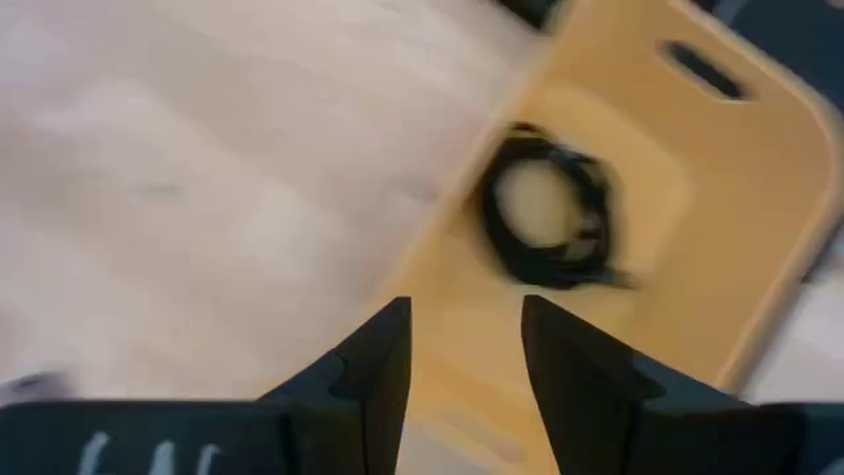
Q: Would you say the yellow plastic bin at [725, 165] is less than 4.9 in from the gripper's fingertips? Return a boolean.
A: false
